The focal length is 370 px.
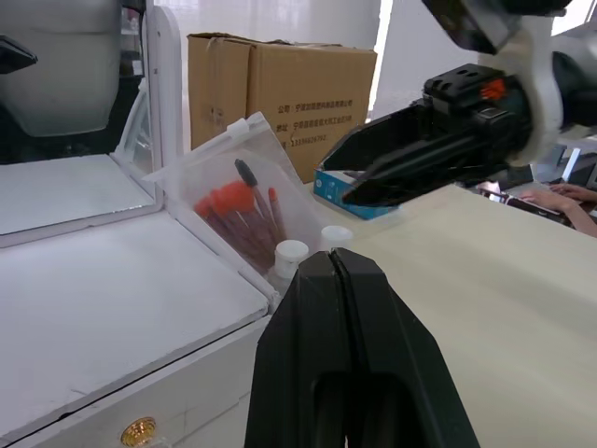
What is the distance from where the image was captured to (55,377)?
0.151 meters

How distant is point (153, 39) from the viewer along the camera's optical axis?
0.741 feet

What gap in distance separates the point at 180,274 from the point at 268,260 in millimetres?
78

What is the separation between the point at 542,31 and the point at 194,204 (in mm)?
224

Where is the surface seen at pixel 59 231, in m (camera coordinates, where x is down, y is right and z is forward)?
(0.007, -0.147, 0.227)

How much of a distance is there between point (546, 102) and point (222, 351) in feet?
0.667

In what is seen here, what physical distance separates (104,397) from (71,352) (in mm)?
27

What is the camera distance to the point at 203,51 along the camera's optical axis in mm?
544

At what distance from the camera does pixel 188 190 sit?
0.259 metres

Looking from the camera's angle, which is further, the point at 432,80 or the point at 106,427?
the point at 432,80

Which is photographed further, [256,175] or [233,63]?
[233,63]

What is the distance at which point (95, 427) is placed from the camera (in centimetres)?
15.2

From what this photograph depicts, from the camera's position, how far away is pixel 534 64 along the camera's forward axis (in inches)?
6.92

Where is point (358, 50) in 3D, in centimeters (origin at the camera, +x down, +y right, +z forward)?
(-30.3, 11.2, 65.5)

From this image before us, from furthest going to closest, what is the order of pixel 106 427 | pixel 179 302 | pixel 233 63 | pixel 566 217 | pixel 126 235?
pixel 566 217 → pixel 233 63 → pixel 126 235 → pixel 179 302 → pixel 106 427

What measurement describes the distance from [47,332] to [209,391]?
0.083 metres

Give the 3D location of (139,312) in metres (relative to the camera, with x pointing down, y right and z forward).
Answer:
(0.047, -0.080, 0.188)

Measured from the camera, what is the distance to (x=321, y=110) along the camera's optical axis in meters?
0.617

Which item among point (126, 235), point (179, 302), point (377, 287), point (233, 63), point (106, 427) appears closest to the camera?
point (377, 287)

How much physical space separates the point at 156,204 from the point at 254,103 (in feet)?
0.961

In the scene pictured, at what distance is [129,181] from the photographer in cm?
25.2

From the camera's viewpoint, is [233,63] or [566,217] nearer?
[233,63]

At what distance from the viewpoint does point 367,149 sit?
0.796 feet
